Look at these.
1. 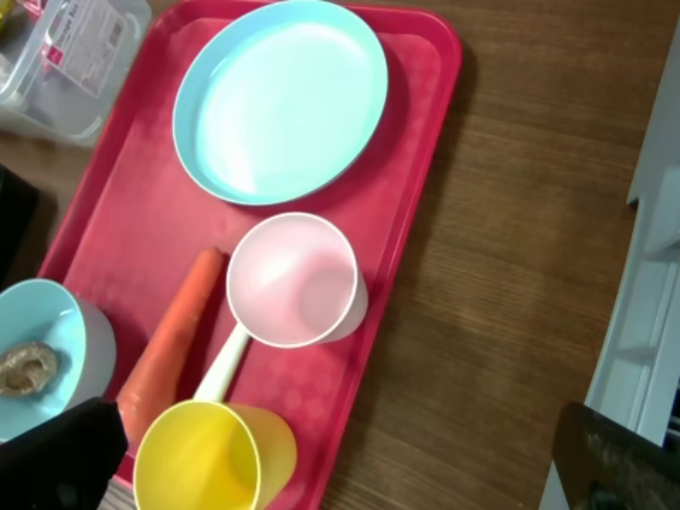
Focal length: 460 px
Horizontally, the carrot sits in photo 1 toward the left.
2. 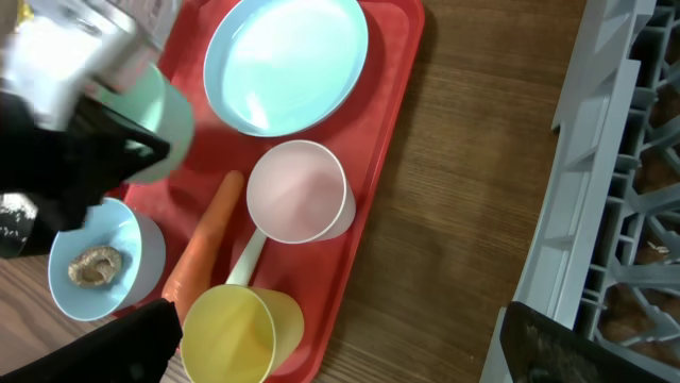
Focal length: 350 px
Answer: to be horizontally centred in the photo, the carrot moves right.
